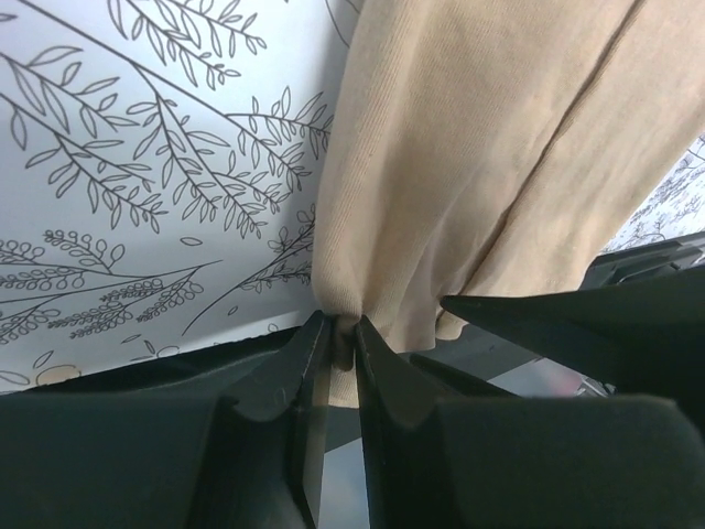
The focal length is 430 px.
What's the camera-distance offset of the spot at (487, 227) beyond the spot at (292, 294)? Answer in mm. roughly 31 mm
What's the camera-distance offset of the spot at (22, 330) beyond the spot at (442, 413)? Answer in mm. roughly 66 mm
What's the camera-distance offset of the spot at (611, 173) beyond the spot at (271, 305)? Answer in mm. roughly 60 mm
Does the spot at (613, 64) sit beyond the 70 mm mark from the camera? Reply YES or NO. YES
